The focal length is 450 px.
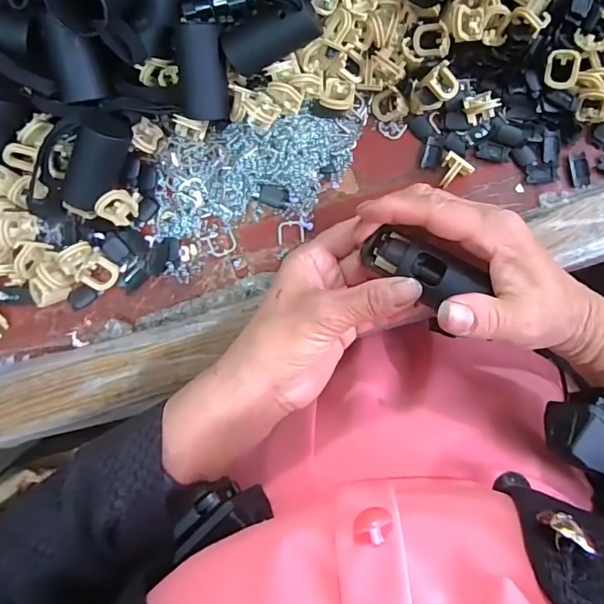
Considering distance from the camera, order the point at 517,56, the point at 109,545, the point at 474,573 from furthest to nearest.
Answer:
1. the point at 517,56
2. the point at 109,545
3. the point at 474,573

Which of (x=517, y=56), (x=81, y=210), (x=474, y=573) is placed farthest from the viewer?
(x=81, y=210)

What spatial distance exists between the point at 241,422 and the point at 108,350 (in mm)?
131

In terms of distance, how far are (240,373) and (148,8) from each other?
23.8 cm

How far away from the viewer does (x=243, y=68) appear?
271 millimetres

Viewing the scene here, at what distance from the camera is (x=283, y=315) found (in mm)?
240

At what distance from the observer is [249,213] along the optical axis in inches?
13.00

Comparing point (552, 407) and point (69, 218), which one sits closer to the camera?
point (552, 407)

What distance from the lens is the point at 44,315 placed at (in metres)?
0.36

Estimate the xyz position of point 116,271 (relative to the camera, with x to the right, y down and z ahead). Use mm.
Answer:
(-129, -28, 343)

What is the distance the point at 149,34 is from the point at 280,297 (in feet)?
0.66

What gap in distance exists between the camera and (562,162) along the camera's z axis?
0.969 ft

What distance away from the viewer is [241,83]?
1.033ft

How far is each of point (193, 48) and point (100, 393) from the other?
234mm

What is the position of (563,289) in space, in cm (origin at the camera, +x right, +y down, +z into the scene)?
(13.2, -0.8, 21.6)

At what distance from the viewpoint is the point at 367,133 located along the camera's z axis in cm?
31.5

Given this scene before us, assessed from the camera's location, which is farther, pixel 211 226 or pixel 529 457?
pixel 211 226

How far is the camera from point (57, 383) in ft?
1.11

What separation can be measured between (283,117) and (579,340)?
0.23 metres

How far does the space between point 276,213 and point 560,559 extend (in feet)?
0.81

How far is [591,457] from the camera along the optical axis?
0.24 metres

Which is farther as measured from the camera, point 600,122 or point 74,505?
point 600,122

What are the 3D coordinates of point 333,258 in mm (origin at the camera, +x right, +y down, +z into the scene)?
(20, -29, 268)
